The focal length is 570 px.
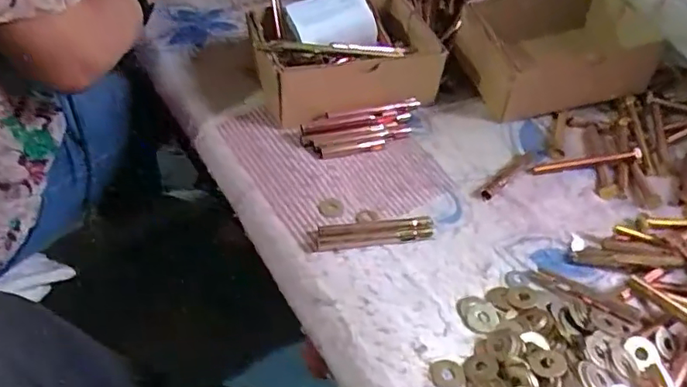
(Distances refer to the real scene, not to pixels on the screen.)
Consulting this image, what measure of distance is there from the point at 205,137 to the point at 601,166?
0.404m

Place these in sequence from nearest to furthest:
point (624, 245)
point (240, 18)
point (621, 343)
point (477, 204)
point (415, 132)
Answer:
1. point (621, 343)
2. point (624, 245)
3. point (477, 204)
4. point (415, 132)
5. point (240, 18)

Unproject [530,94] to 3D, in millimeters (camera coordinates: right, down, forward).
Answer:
(196, -104, 601)

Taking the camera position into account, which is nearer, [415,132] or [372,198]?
[372,198]

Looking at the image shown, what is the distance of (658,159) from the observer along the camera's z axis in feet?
1.974

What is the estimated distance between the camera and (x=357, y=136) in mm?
584

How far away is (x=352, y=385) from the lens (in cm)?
42.5

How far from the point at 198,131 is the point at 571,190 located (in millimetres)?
383

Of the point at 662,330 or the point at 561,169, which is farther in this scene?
the point at 561,169

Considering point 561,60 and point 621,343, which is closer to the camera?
point 621,343

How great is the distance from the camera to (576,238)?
52.0 cm

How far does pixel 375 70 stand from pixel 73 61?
28.5 cm

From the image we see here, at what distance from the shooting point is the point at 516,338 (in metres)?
0.425

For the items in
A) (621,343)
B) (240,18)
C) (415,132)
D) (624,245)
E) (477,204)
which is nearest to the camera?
(621,343)

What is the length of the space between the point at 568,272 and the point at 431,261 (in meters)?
0.120

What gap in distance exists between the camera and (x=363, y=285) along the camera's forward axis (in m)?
0.470

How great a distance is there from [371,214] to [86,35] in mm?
302

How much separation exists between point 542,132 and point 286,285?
328 millimetres

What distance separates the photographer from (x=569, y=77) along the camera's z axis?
0.592 m

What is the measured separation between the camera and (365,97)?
1.970 feet

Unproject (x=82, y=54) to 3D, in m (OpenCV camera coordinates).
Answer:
(-0.240, -0.128, 0.527)

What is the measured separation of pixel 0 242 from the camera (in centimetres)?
58.7

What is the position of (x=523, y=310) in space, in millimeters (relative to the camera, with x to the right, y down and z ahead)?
(142, 93, 453)
